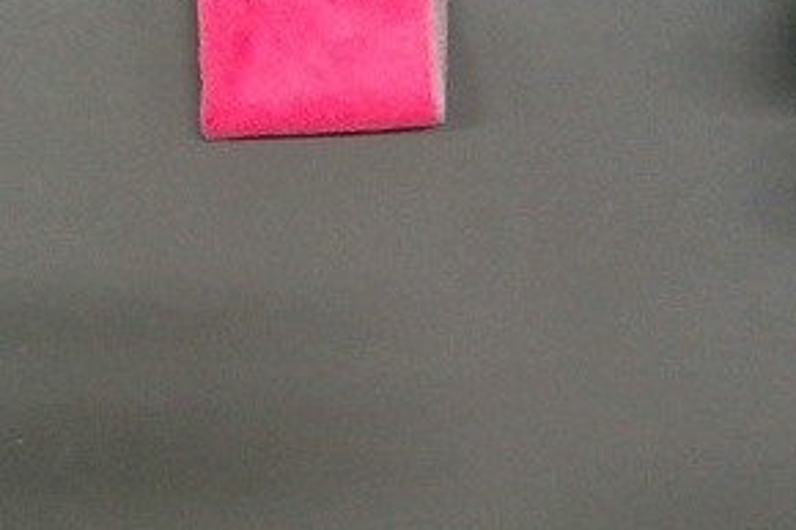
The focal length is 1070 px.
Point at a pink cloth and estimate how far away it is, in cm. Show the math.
Location: (325, 39)
Opposite edges: (198, 13), (442, 2)
Size in the image = sqrt((442 - 198)^2 + (13 - 2)^2) = 244 px
Physical size: about 11.7 cm
Depth = focal length * physical size / size in the image = 1070 * 11.7 / 244 = 51.3 cm
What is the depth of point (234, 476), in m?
0.578
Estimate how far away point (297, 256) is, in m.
0.553
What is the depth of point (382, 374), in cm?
56.3
